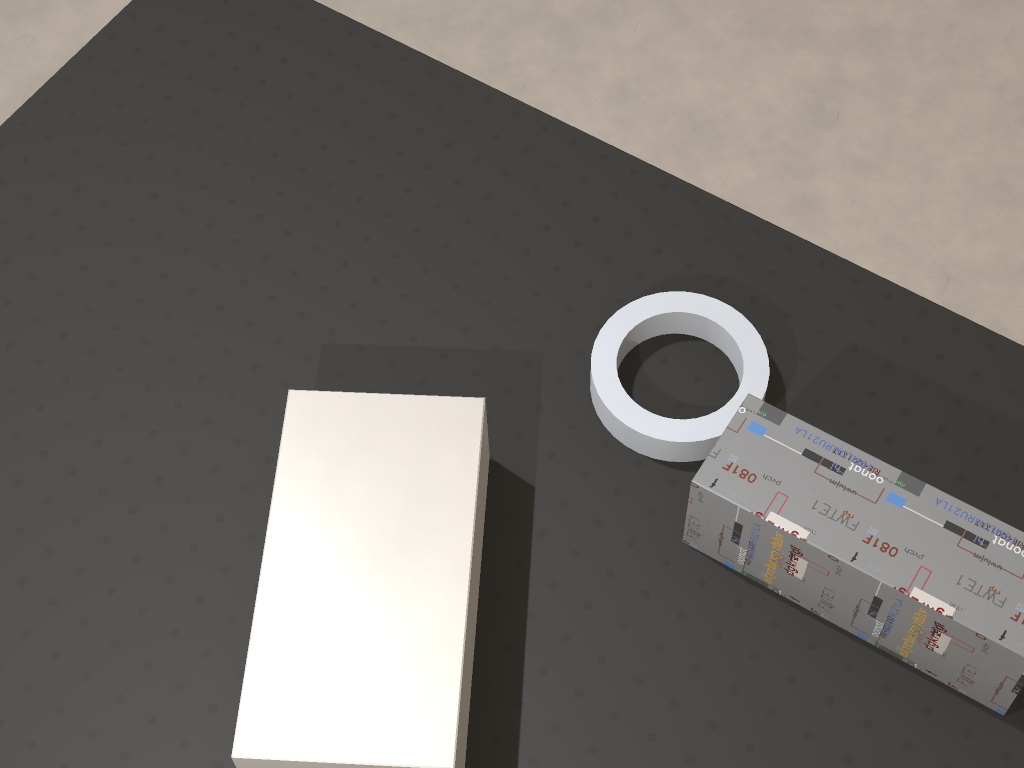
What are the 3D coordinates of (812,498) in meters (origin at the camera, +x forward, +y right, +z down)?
(0.877, 0.160, 0.061)

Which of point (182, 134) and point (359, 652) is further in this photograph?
point (182, 134)

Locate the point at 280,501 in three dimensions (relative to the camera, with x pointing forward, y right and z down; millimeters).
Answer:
(891, -125, 64)

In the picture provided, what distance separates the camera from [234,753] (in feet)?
2.682

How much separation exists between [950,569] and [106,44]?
0.687m

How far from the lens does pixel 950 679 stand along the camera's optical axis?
2.926ft

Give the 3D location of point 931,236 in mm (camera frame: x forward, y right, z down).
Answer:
(2055, 524, -184)

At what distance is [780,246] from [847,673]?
0.291 meters

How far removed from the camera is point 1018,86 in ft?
7.150

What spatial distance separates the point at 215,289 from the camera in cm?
105.0

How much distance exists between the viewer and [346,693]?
32.77 inches

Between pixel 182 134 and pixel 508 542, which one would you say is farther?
pixel 182 134

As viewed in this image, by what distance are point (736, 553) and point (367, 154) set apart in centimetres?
38.1

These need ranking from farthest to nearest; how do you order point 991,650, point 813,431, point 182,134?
point 182,134
point 813,431
point 991,650

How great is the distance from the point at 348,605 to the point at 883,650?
297 millimetres

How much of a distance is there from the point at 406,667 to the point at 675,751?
0.158m

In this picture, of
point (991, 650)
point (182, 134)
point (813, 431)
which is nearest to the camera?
point (991, 650)

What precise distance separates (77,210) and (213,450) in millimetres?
212

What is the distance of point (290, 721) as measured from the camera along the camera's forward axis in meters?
0.825

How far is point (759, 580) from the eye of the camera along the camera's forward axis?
3.053 ft

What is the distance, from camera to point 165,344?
3.375 feet

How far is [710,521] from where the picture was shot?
909mm
